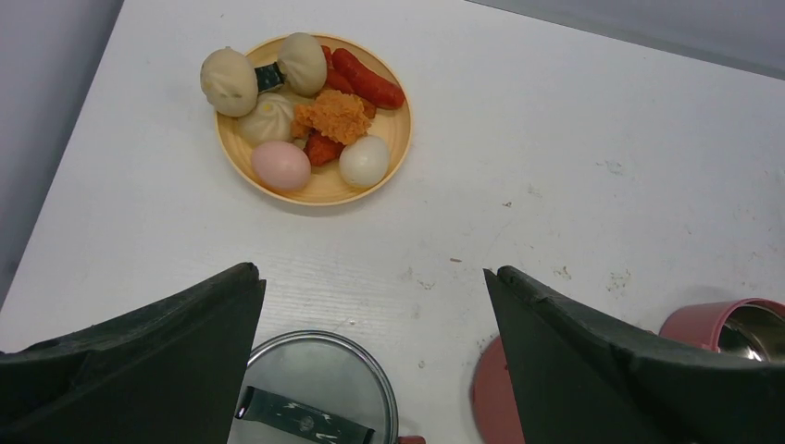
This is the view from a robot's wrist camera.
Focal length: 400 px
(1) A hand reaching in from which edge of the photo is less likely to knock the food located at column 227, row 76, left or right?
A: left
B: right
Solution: B
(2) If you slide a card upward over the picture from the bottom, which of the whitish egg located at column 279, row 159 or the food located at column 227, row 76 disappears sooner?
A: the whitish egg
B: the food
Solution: A
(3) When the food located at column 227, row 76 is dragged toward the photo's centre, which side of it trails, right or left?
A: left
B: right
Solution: A
